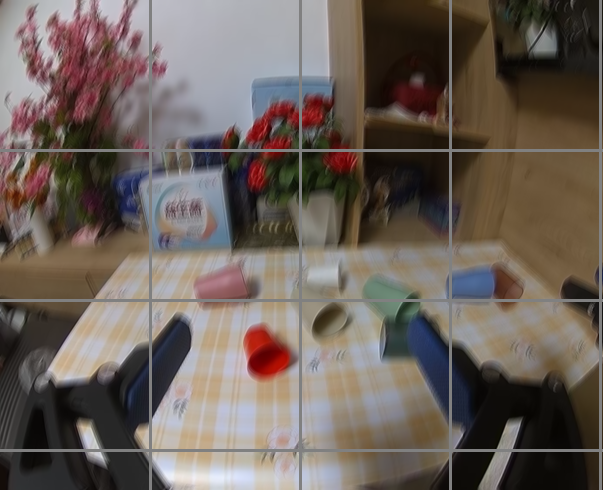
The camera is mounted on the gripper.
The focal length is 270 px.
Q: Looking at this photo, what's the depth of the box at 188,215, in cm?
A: 75.6
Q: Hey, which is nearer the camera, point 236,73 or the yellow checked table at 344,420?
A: yellow checked table at 344,420
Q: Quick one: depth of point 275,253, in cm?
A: 72.4
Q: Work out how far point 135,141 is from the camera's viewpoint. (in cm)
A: 80.9
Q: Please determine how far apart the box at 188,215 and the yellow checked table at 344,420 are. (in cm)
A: 68.3
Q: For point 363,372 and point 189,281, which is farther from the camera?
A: point 189,281
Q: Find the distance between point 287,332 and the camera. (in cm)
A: 46.9
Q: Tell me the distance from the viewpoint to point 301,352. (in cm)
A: 42.6
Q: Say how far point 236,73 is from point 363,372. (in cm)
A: 98.7
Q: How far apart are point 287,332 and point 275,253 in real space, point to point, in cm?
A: 29.2
